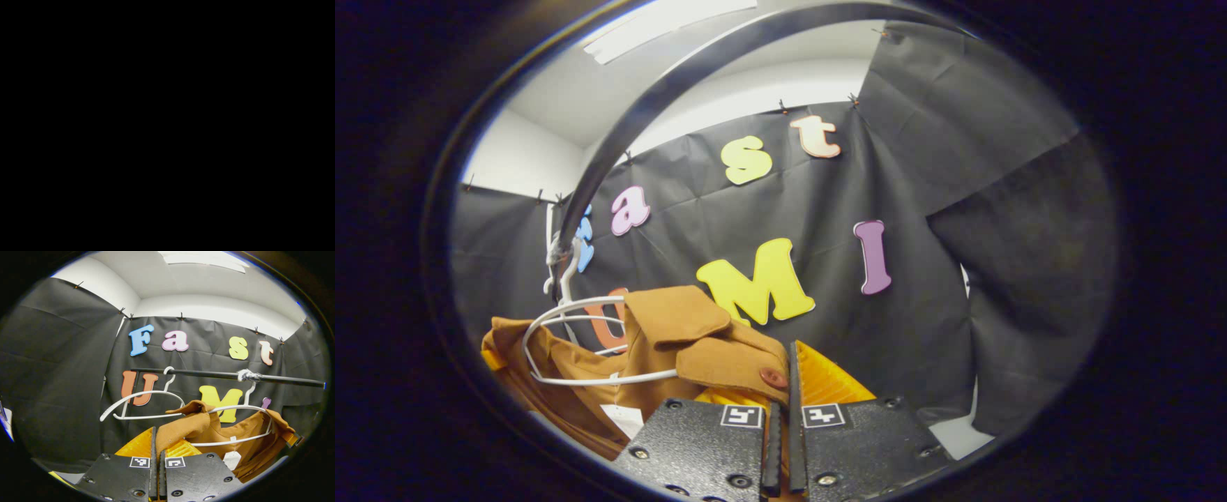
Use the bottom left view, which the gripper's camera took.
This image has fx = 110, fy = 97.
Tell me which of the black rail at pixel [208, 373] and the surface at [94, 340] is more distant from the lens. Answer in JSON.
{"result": "surface at [94, 340]"}
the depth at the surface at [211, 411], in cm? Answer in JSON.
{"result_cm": 18.3}
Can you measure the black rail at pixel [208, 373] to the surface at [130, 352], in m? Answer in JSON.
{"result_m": 0.860}
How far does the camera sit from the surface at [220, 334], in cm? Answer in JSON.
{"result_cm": 84.4}
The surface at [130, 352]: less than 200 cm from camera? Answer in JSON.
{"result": true}
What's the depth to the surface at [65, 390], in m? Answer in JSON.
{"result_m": 0.560}
